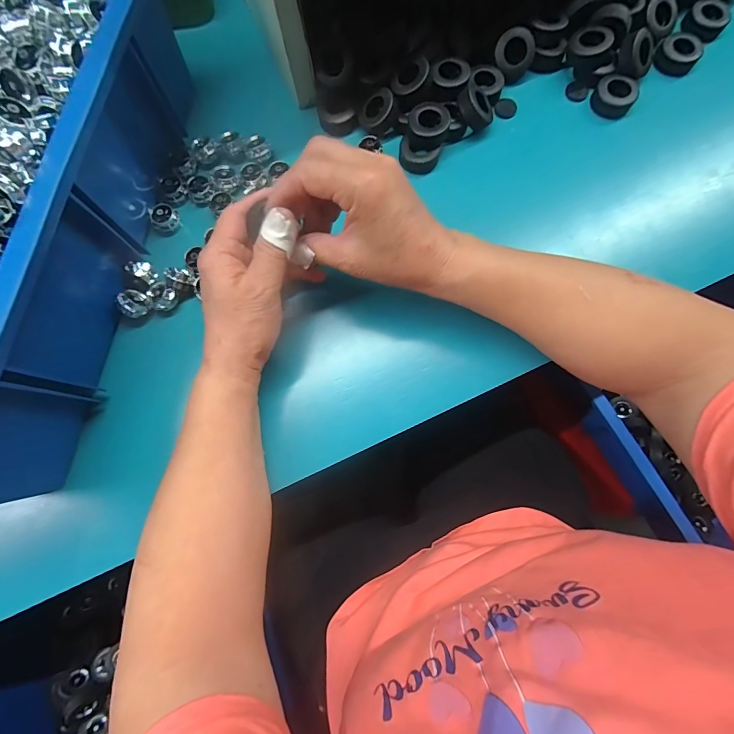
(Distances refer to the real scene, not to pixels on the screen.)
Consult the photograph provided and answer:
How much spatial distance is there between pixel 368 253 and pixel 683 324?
0.20 m

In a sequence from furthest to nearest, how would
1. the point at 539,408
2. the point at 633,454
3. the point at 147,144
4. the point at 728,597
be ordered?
the point at 539,408
the point at 633,454
the point at 147,144
the point at 728,597

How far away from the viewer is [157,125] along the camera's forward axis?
1.053 ft

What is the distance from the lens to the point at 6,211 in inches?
8.56

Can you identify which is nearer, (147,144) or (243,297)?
(243,297)

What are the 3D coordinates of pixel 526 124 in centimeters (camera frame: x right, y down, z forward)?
(15.8, -24.0, 36.4)

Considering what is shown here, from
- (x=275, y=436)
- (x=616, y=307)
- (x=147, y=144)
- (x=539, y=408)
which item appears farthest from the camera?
(x=539, y=408)

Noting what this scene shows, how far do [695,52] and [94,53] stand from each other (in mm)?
538

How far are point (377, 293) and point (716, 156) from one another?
1.159 feet

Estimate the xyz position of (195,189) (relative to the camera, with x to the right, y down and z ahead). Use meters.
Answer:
(-0.160, -0.165, 0.342)

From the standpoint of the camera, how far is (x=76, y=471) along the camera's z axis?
292mm

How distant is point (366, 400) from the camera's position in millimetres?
299

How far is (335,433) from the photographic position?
0.965 ft

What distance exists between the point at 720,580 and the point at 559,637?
84mm

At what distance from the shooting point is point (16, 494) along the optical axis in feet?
0.81

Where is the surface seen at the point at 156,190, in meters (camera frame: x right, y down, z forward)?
(-0.196, -0.164, 0.342)

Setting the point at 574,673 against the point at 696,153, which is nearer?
the point at 574,673

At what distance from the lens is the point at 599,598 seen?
22.1cm

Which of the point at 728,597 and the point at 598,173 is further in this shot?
the point at 598,173

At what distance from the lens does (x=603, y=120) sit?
36.7 cm

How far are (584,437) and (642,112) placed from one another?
1.349 feet

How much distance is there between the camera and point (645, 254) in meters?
0.33

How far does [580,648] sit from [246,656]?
0.624 ft
